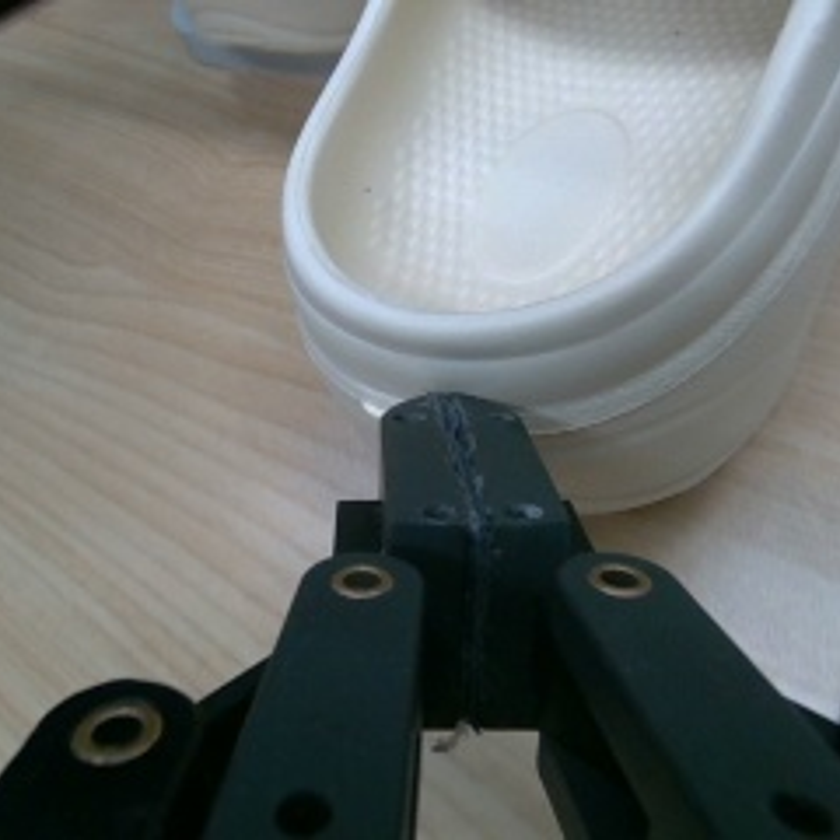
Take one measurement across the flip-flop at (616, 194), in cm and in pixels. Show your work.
Physical size ≈ 8.7 cm
Opposite edges: (329, 77), (825, 280)
Size in the image = √((825 − 329)² + (280 − 77)²) = 536 px
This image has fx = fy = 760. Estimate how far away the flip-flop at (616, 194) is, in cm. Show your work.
Depth = focal length × physical size / size in the image = 760 × 8.7 / 536 = 12.3 cm
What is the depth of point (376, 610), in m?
0.068
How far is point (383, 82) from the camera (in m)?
0.139
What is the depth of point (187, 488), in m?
0.180
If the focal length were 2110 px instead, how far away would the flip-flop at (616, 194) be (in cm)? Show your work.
Depth = focal length × physical size / size in the image = 2110 × 8.7 / 536 = 34.2 cm
